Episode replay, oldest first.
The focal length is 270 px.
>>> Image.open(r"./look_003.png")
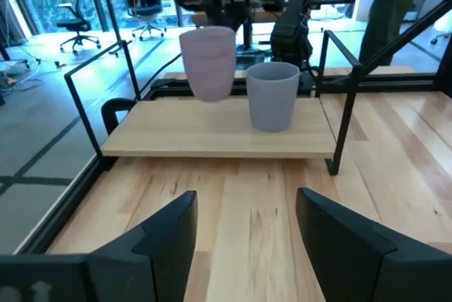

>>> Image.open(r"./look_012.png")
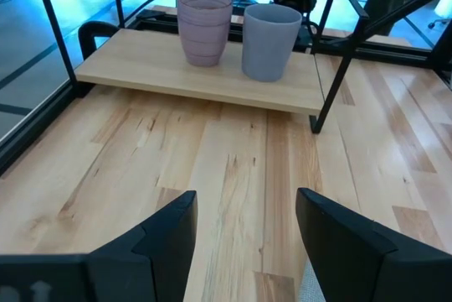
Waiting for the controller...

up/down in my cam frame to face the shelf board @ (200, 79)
Up, in the camera frame.
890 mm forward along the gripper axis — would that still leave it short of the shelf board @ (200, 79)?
No.
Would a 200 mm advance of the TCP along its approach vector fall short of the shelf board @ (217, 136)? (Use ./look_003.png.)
Yes.
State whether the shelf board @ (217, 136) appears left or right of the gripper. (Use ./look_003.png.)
Pretty sure it's left.
